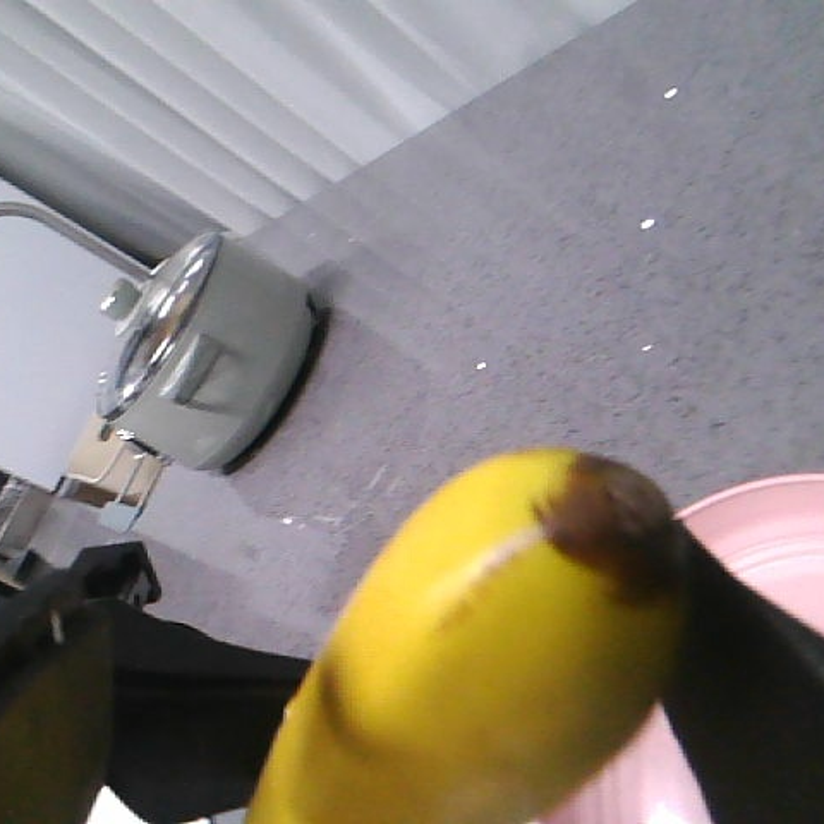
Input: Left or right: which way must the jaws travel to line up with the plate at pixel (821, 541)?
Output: Right, as far as I can tell.
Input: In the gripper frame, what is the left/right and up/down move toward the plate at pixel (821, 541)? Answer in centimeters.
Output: You'd move 16.0 cm right and 8.4 cm down.
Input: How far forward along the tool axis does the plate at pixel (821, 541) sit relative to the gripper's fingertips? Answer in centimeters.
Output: Approximately 16.7 cm.
